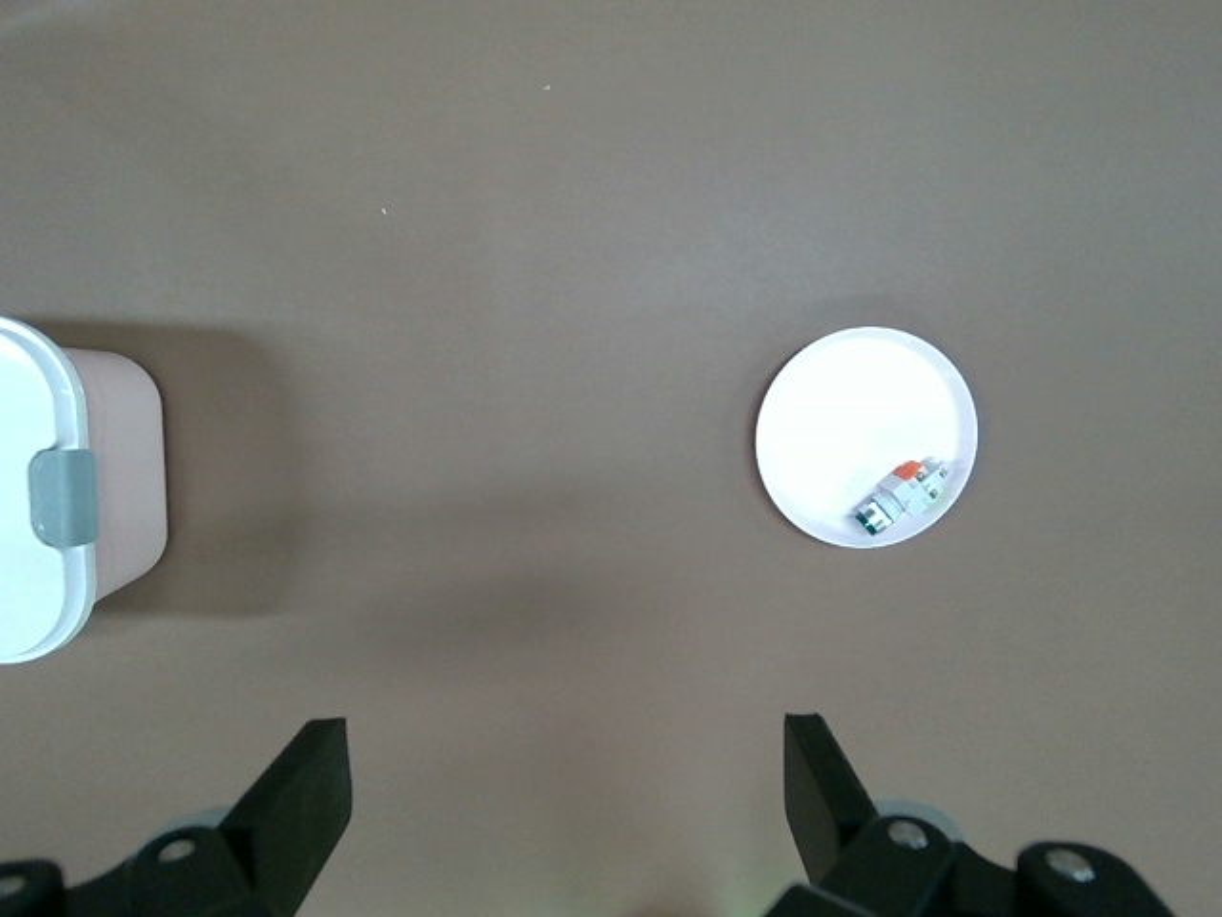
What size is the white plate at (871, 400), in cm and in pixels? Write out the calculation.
Actual size: about 18.4 cm
Opposite edges: (866, 327), (866, 547)
Apparent size = 547 - 327 = 220 px
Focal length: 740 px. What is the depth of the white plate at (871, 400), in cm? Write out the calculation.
Distance = focal length * actual size / apparent size = 740 * 18.4 / 220 = 61.9 cm
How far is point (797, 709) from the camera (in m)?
0.662
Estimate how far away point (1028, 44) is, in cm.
58.8
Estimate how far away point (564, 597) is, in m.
0.652
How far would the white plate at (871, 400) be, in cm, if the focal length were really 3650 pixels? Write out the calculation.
Distance = focal length * actual size / apparent size = 3650 * 18.4 / 220 = 305.3 cm
